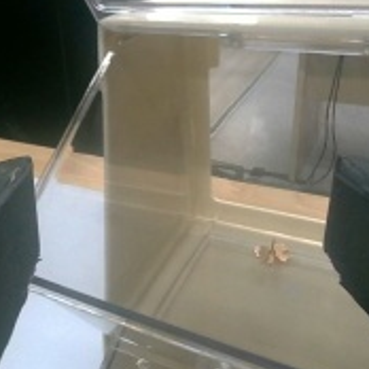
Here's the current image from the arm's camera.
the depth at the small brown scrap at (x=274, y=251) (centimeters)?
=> 24.3
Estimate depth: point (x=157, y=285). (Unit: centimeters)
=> 22.9
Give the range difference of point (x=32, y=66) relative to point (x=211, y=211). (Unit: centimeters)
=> 105.3
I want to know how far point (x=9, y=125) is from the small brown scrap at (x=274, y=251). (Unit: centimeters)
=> 134.6
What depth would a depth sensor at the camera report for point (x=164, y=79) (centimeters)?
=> 20.3
